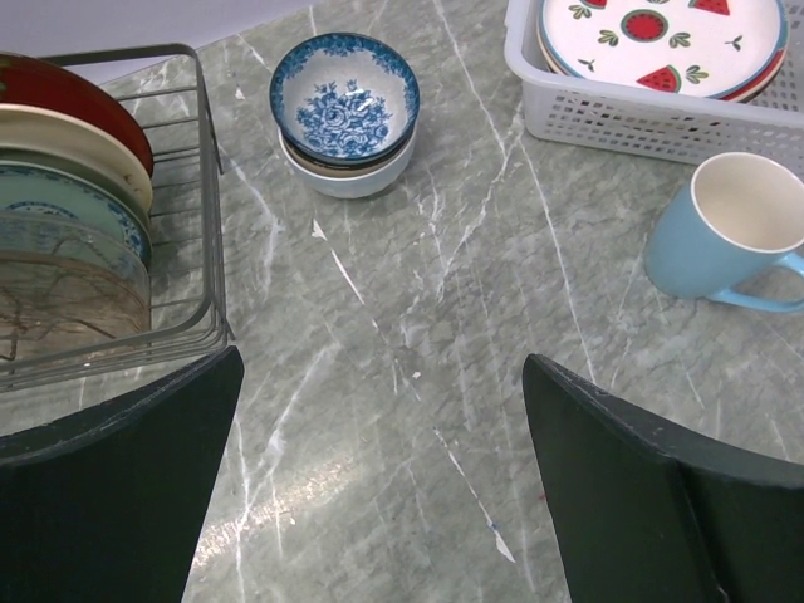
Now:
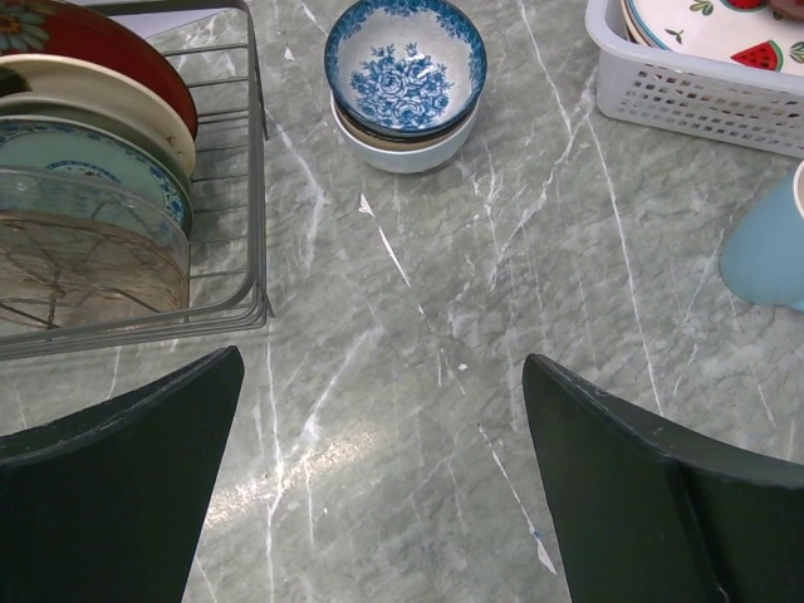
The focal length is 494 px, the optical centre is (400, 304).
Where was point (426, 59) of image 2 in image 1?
[366, 93]
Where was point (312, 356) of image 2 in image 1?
[273, 374]
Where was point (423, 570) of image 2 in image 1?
[390, 571]
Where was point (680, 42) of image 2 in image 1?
[592, 70]
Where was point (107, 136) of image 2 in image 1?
[65, 176]
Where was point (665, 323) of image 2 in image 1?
[600, 321]
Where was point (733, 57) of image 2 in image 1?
[638, 81]
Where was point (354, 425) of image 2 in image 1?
[317, 437]
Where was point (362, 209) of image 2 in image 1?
[315, 233]
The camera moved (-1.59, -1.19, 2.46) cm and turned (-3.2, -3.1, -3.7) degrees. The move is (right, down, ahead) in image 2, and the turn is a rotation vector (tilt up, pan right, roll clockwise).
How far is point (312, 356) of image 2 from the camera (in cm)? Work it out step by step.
In image 1: (273, 374)
Lens distortion: small
Without the rotation = (273, 374) rotated by (3.2, 3.1, 3.7) degrees = (298, 338)
Parallax in y = 338 - 356 = -18 px
Pixels from centre = 338 - 304 = 34 px
Depth = (focal length * move down - pixels from centre * move ahead) / parallax = (494 * (-1.19) - 34 * 2.46) / (-18) = (-587.86 - 83.64) / (-18) = -671.5 / (-18) = 37.3 cm
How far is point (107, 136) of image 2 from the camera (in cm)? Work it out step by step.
In image 1: (65, 176)
Lens distortion: small
Without the rotation = (65, 176) rotated by (3.2, 3.1, 3.7) degrees = (107, 131)
Parallax in y = 131 - 136 = -5 px, too small to triangulate
Estimated depth ≈ 31.5 cm
